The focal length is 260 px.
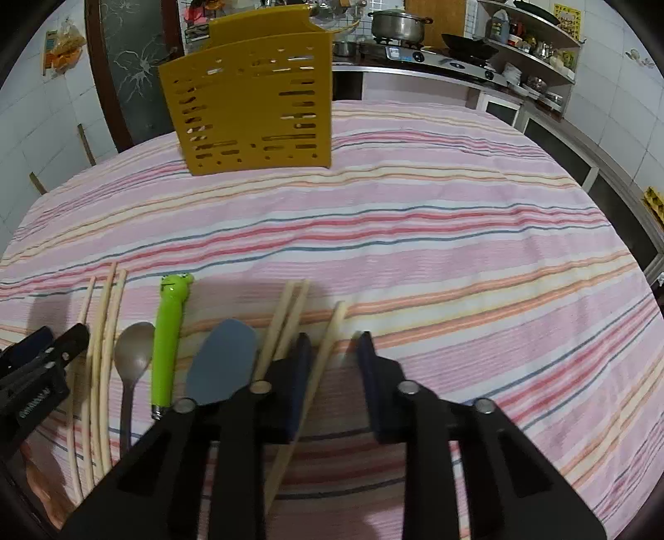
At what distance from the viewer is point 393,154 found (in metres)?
0.23

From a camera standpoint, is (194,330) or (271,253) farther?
(271,253)

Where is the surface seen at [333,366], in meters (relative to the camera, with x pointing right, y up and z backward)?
(0.000, -0.045, -0.118)

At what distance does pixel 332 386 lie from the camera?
112 millimetres

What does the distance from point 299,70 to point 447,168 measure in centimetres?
16.7

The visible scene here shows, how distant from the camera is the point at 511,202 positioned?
19.3 cm

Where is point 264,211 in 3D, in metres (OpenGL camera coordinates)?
(-0.051, 0.045, -0.180)

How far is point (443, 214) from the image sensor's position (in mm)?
181

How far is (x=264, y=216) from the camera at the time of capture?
0.18 meters

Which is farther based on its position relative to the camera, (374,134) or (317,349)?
(374,134)

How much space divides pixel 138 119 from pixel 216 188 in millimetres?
1617

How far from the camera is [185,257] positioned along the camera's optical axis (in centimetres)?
15.6

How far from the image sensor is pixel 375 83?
2.588ft

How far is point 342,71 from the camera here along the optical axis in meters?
0.78

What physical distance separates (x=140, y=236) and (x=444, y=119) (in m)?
0.41

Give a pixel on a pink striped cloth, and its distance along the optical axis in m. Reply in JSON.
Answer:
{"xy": [456, 258], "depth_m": 0.156}

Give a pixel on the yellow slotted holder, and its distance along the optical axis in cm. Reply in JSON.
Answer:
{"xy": [257, 108], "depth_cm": 17.8}

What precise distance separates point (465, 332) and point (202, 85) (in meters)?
0.27
